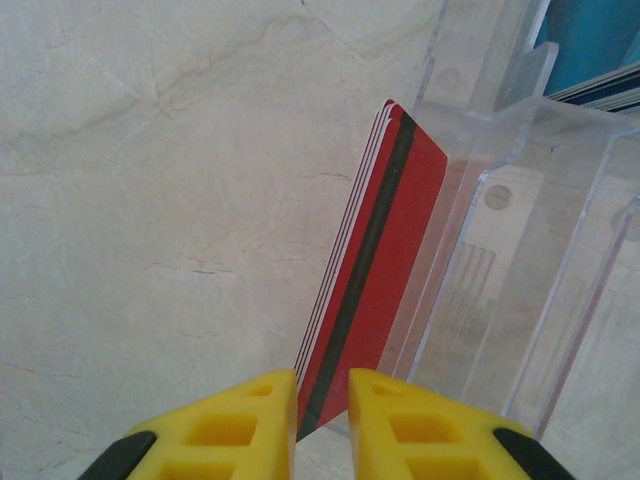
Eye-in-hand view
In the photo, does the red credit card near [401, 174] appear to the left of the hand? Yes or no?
No.
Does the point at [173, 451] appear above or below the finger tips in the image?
Below.
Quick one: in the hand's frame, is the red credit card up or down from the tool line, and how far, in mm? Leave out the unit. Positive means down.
-44
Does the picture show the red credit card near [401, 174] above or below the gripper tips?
Above.
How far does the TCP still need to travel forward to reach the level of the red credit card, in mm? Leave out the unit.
28
